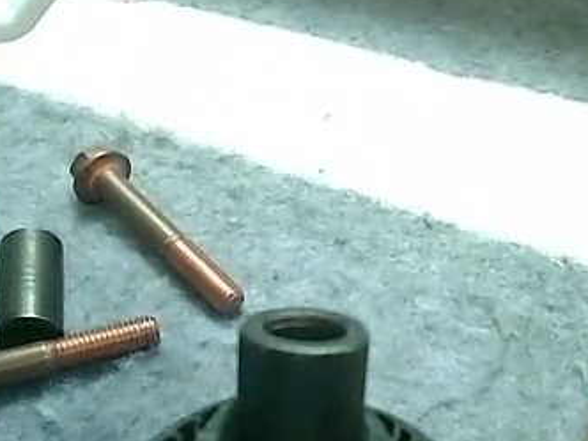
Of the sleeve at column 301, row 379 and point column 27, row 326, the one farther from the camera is point column 27, row 326.
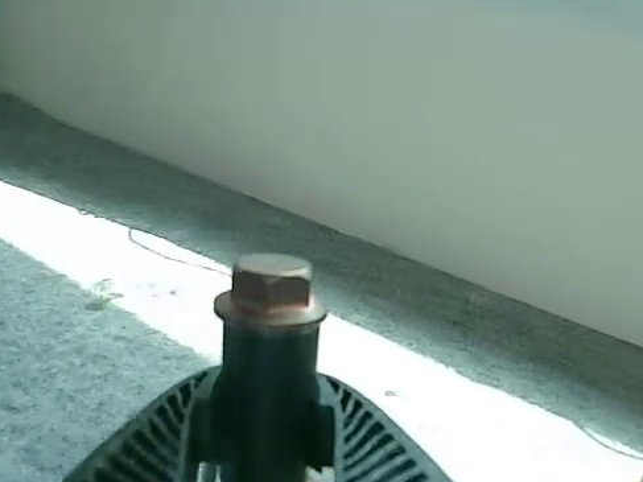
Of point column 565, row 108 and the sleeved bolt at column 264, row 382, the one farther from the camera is point column 565, row 108.
